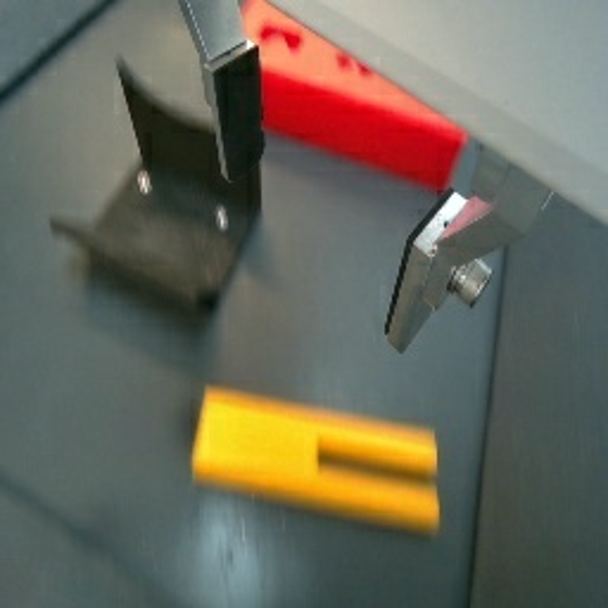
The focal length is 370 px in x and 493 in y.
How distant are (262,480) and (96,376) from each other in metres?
0.131

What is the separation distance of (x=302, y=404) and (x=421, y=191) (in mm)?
198

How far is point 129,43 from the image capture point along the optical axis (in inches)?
16.73

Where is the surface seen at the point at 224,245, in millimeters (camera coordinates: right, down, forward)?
(-59, -36, 302)

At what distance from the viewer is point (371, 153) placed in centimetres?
35.0

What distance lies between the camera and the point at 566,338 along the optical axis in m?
0.241

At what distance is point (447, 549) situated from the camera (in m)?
0.224

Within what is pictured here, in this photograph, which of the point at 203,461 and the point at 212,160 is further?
the point at 212,160

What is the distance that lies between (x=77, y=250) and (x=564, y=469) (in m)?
0.358

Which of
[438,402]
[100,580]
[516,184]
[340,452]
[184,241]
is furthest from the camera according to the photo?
[184,241]

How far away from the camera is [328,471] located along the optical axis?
0.779 feet

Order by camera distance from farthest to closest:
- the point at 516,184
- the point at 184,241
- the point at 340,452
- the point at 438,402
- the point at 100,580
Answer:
the point at 184,241 > the point at 438,402 > the point at 340,452 > the point at 100,580 > the point at 516,184

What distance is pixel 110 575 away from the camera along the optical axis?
198 mm

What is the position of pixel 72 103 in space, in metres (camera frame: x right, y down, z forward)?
(-0.230, -0.155, 0.377)

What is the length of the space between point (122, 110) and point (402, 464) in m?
0.362

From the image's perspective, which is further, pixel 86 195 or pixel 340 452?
pixel 86 195

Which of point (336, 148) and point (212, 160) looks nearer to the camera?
point (212, 160)

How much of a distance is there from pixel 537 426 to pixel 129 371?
26.9cm

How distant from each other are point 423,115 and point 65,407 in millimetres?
325

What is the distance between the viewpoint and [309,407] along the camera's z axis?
0.256 meters

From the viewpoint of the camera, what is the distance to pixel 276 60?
339mm

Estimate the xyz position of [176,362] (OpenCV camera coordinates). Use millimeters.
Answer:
(-86, 31, 265)

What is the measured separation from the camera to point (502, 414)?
246 mm
